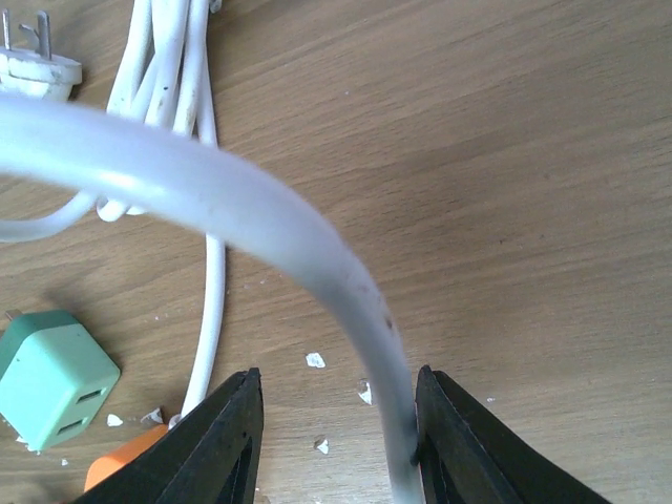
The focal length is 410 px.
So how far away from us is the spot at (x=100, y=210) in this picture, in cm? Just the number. 16.9
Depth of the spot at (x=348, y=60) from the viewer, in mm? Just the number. 153
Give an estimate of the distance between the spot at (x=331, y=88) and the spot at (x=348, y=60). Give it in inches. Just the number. 0.5
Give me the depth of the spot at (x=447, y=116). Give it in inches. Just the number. 5.5
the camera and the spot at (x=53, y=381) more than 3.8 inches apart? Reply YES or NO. YES
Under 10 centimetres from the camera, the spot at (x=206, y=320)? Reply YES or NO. NO
